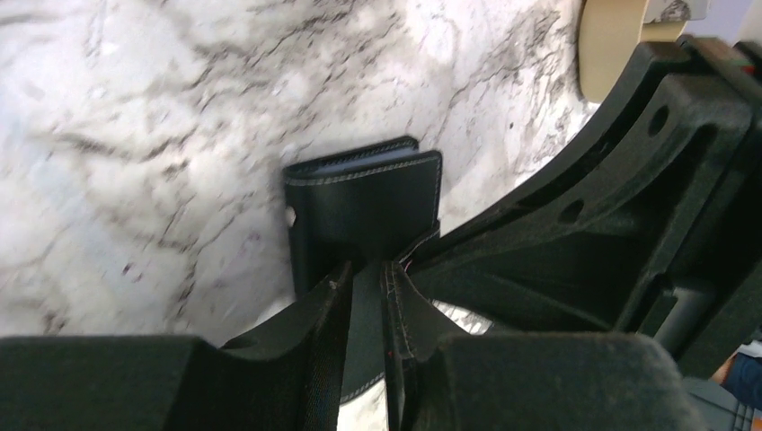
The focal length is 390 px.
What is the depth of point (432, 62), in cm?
18.0
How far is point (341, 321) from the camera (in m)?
0.12
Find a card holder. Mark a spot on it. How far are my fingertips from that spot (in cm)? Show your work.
Where the fingertips would meet: pixel (365, 269), depth ≈ 14.9 cm
Card holder: pixel (360, 192), depth ≈ 14.5 cm
Ahead = object depth - fingertip depth = 14.5 - 14.9 = -0.4 cm
Right of the fingertips ≈ -0.2 cm
Down from the fingertips ≈ -2.9 cm
Distance = sqrt(ahead^2 + right^2 + down^2) = sqrt((-0.4)^2 + (-0.2)^2 + (-2.9)^2) = 2.9 cm
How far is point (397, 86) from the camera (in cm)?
16.7
